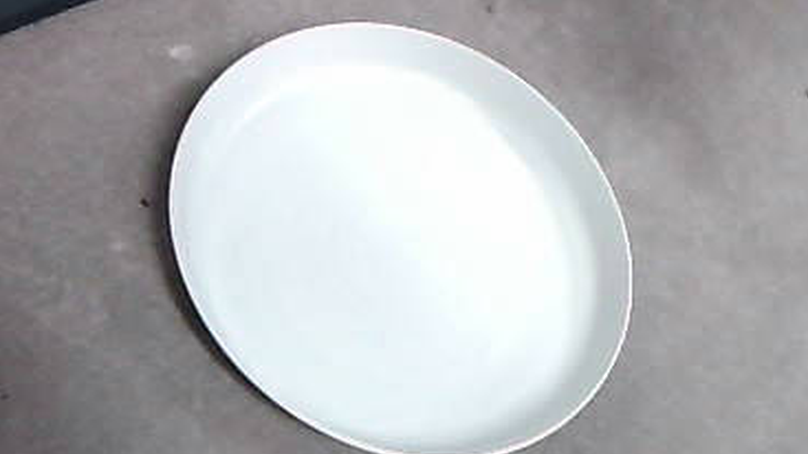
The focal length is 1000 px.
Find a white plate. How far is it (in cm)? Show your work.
Position in the image: (399, 236)
Edge pixels: (227, 69), (573, 415)
Size in pixels = √((573 - 227)² + (415 - 69)²) = 489 px
Physical size ≈ 18.8 cm
Depth = focal length · physical size / size in pixels = 1000 · 18.8 / 489 = 38.4 cm
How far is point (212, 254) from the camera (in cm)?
36.3
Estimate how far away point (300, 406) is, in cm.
35.5
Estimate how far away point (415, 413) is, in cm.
37.4
